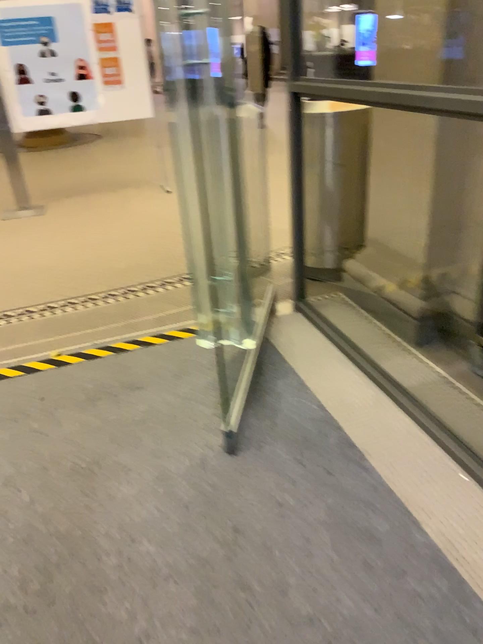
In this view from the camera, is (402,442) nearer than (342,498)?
No

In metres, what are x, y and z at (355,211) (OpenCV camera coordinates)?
(0.63, -0.57, 2.93)

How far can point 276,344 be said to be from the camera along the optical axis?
264 cm

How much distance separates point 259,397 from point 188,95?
4.05 feet

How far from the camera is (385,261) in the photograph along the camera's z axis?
2756mm

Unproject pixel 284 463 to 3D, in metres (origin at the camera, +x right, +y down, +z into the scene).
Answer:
(0.15, 0.52, 1.88)

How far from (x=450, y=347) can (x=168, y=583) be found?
1679 mm

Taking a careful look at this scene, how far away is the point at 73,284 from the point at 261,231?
4.40 ft

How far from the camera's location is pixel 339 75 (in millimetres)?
2441

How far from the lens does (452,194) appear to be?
2.35 meters

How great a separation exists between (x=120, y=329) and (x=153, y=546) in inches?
59.0

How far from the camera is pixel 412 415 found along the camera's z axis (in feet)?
6.70

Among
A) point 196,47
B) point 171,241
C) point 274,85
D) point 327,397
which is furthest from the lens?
point 171,241

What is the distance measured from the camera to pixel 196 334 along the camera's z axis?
9.07ft

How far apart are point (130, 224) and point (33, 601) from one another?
3.63 meters

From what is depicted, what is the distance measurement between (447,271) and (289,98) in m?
1.10

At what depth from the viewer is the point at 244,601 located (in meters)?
1.42

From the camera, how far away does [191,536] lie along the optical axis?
1.63 m

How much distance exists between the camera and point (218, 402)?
223 centimetres

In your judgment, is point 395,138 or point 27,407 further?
point 395,138

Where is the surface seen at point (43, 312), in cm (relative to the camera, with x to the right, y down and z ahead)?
(-118, -2, 318)

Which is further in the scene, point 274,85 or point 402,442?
point 274,85

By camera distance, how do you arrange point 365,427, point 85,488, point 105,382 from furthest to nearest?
point 105,382 > point 365,427 > point 85,488
